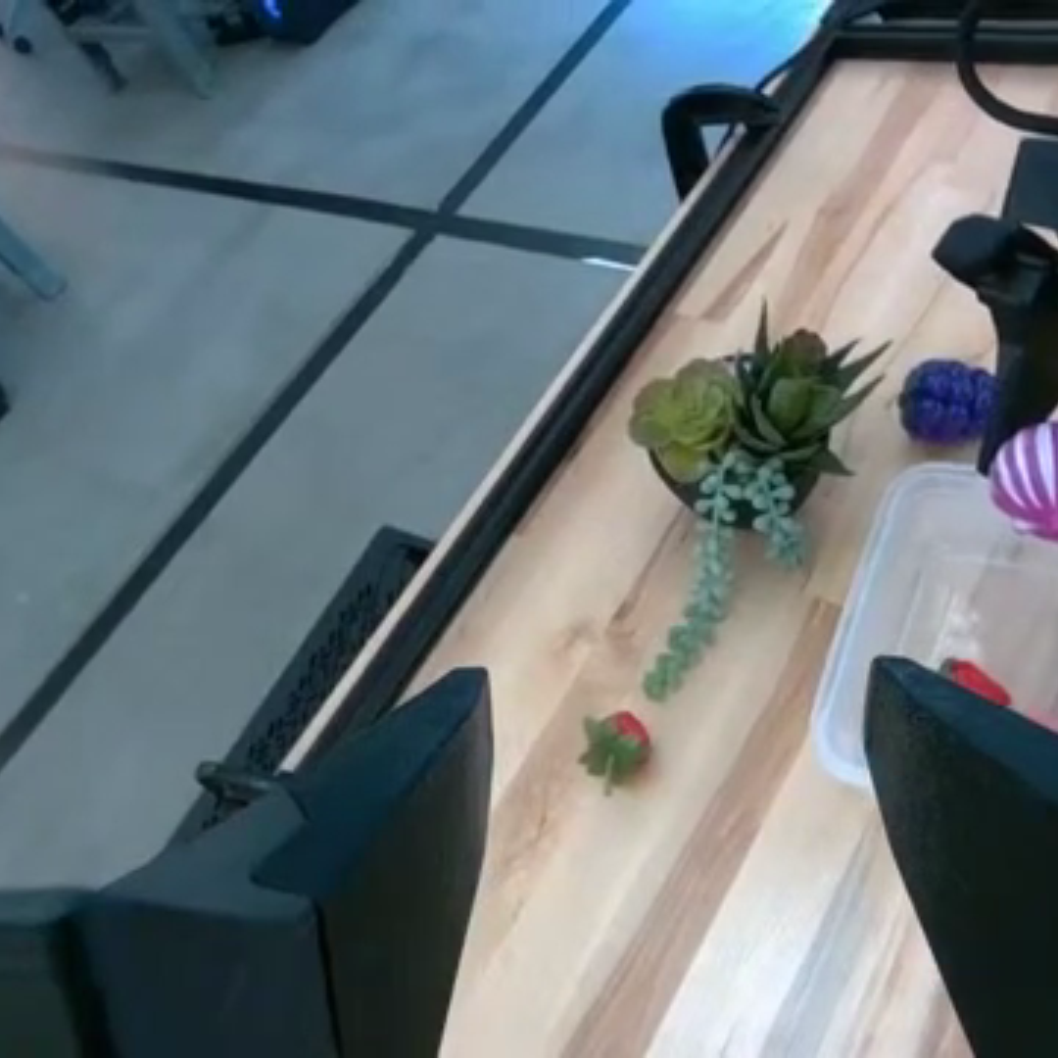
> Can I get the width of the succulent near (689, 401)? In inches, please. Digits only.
2.3
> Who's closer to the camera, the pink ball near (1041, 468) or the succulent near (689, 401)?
pink ball
